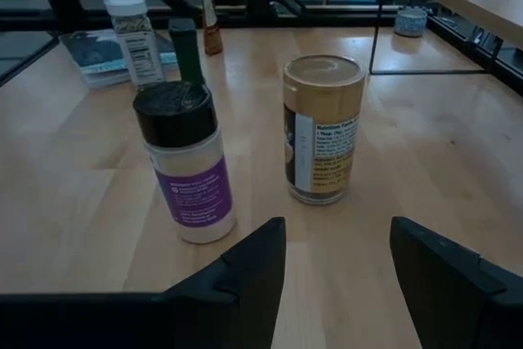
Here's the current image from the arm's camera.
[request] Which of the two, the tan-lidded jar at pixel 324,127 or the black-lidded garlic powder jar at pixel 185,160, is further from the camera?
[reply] The tan-lidded jar
